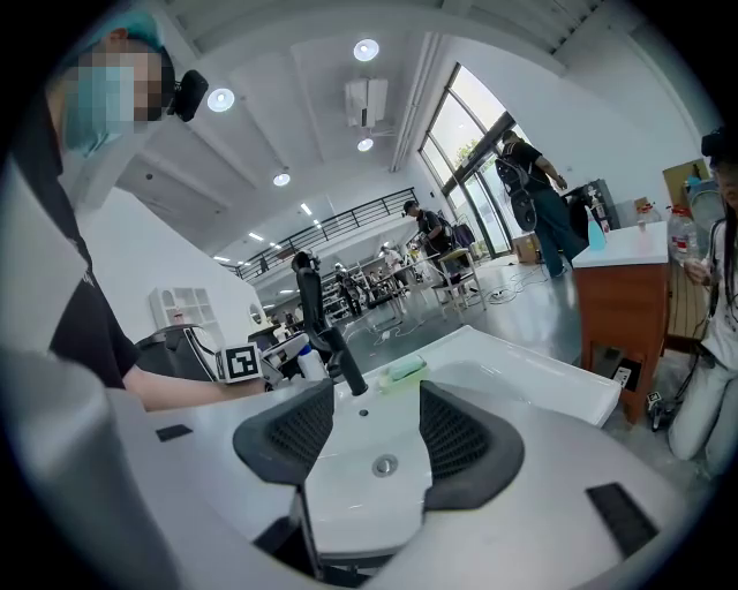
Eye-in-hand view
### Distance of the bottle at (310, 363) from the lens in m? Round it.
0.4 m

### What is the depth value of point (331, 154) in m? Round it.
5.1 m

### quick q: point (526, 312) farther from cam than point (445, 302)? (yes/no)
no

